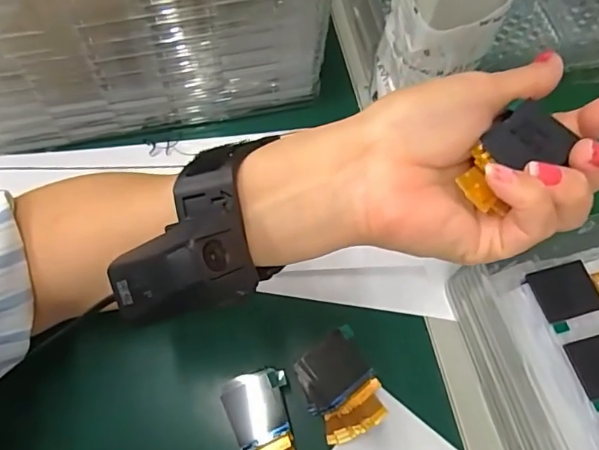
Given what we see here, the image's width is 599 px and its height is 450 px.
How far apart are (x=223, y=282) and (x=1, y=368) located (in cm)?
16.4

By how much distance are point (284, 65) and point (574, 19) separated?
0.837 feet

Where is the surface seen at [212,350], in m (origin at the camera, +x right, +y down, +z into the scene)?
(-0.059, 0.085, 0.345)

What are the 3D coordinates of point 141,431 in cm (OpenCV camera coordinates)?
(-10.3, 13.5, 33.3)

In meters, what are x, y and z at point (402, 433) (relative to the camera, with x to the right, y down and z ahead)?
(0.063, 0.127, 0.316)

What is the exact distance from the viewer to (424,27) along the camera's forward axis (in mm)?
259

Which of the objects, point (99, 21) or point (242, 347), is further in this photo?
point (242, 347)

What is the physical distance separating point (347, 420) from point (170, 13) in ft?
0.842

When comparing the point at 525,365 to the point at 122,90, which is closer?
the point at 525,365

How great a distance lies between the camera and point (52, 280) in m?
0.261

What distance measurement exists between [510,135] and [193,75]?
0.696ft

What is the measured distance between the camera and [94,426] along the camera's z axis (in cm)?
32.5

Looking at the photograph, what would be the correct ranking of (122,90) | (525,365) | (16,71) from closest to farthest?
(525,365) → (16,71) → (122,90)

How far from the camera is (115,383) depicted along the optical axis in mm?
332

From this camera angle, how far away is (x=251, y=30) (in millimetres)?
311

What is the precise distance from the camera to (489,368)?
1.005 ft

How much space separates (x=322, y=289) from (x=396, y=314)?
5.2cm

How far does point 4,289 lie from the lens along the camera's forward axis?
9.52 inches

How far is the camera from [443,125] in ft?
0.642

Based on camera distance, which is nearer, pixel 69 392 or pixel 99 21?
pixel 99 21

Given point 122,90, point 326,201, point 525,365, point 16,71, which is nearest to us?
point 326,201

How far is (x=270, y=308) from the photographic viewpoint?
0.344m

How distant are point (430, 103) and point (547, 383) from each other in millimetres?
162
